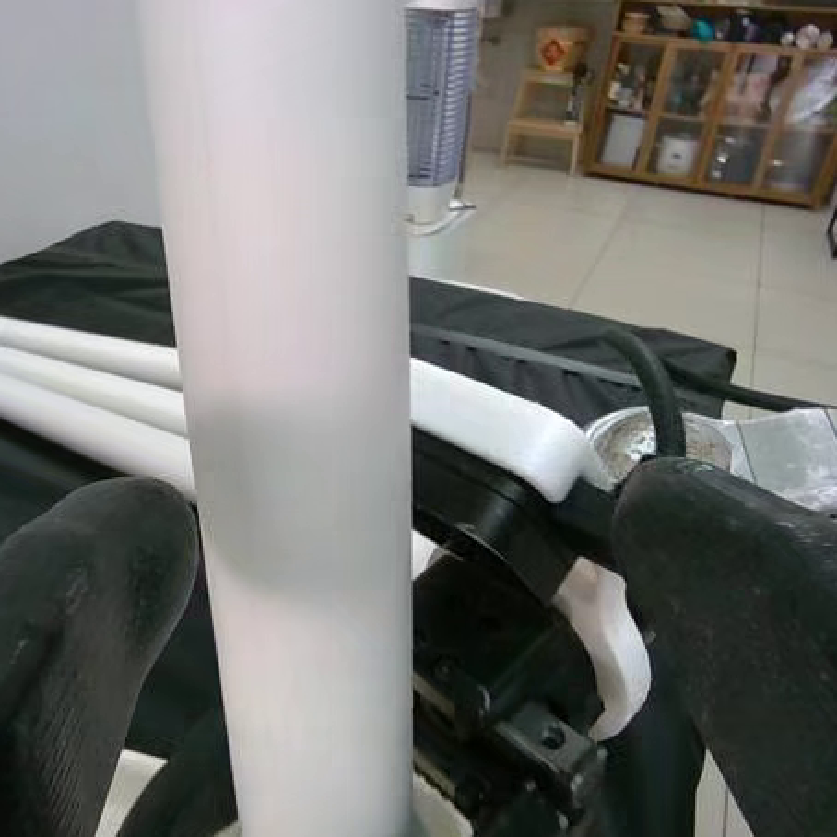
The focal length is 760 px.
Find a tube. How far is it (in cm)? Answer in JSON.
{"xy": [277, 106], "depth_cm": 8.7}
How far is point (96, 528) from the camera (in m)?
0.080
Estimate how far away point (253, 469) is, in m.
0.102
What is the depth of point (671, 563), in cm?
8.9
